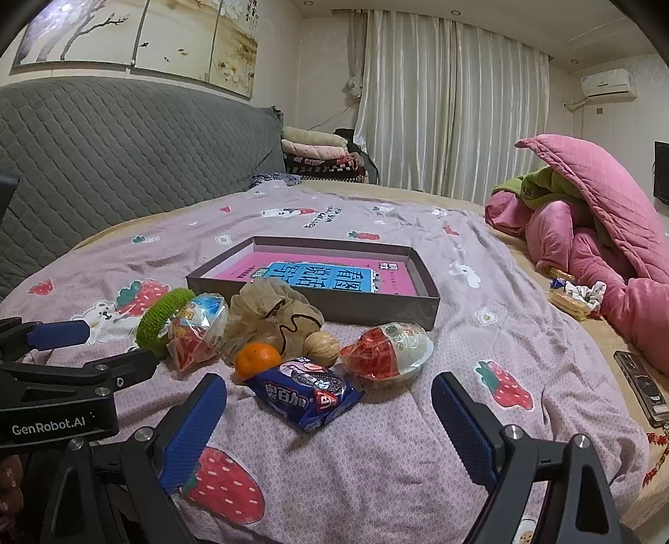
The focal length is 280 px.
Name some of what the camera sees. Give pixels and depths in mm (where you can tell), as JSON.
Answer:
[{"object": "grey headboard", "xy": [111, 157]}, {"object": "clear snack bag", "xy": [389, 351]}, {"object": "pink quilt", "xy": [601, 228]}, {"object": "orange", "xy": [258, 359], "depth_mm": 201}, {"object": "phone", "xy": [641, 384]}, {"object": "blue cookie pack", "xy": [307, 396], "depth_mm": 163}]

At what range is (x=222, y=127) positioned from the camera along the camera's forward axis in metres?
1.20

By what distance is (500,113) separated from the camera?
7.266ft

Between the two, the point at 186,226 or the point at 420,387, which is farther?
the point at 186,226

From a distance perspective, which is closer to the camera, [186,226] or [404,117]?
[186,226]

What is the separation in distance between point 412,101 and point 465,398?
3095 millimetres

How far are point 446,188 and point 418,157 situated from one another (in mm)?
444

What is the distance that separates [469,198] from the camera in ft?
8.73

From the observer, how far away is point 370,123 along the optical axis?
8.516 ft

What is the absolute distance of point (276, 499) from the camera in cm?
12.4

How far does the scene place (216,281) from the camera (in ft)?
0.98

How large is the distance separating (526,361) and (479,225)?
28.57 inches

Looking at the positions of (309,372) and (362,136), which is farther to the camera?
(362,136)

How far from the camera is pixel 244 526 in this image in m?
0.11

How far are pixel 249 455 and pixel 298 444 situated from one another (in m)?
0.04

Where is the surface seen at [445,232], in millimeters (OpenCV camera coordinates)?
(310, -116, 723)

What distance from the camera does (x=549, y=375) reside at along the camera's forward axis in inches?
8.53

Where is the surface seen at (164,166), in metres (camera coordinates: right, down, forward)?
(-0.643, -0.423, 0.847)
